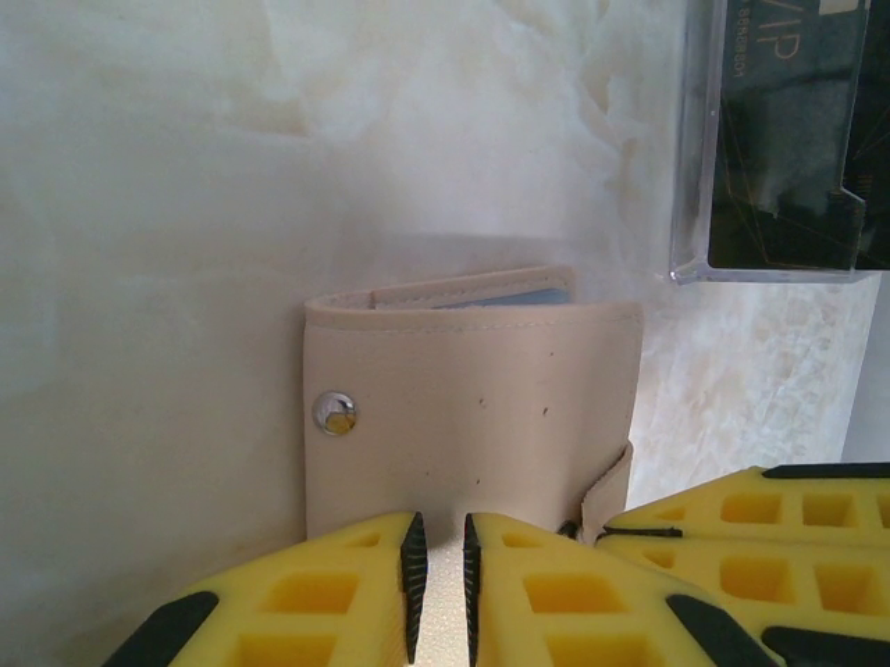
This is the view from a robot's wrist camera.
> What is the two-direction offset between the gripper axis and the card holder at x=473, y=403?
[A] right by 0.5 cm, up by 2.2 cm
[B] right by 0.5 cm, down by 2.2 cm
A
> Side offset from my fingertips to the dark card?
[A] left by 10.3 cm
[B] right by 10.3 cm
B
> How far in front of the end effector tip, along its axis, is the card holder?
0.8 cm.
